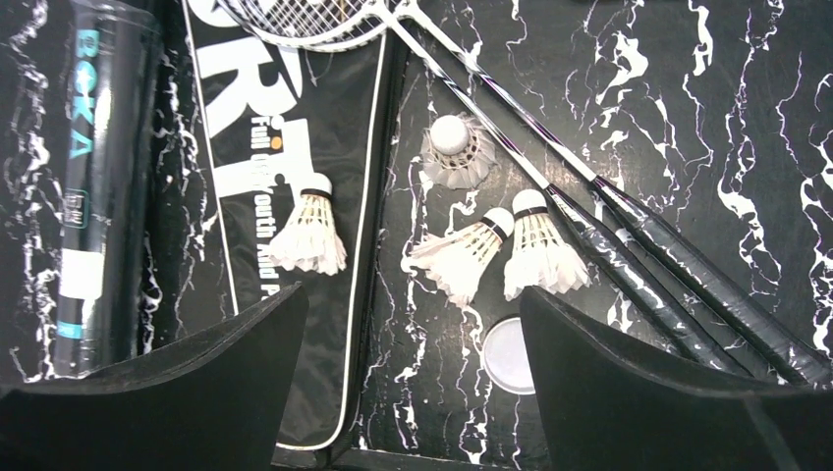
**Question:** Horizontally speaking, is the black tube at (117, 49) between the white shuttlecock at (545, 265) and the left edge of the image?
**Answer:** Yes

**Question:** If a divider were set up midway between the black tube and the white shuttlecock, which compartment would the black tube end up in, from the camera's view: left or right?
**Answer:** Left

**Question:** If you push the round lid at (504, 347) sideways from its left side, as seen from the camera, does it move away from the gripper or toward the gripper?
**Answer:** Away from the gripper

